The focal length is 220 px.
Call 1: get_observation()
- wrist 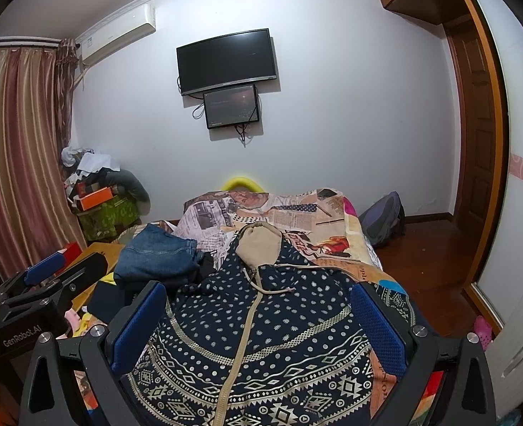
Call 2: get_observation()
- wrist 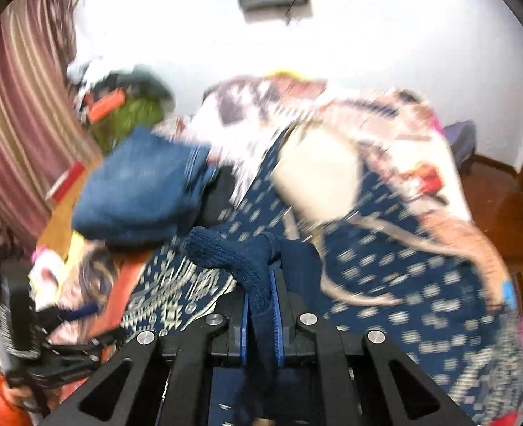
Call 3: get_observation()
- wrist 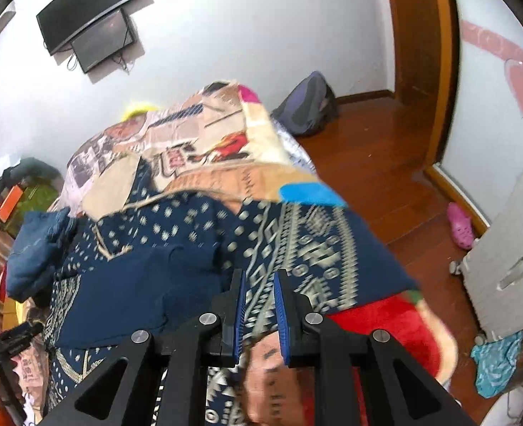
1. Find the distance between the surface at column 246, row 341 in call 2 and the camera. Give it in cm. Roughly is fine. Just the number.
7
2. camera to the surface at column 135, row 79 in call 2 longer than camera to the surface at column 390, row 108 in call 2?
Yes
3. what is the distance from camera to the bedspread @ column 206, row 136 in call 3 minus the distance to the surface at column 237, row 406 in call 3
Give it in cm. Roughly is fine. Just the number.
51
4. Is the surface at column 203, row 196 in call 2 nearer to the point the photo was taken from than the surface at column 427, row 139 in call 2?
Yes
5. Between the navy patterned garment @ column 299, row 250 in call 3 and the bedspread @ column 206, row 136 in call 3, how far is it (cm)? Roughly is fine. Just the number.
52
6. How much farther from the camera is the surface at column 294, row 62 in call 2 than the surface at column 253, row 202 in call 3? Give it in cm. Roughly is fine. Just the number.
86
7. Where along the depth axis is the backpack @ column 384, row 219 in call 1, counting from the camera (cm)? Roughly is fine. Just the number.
145
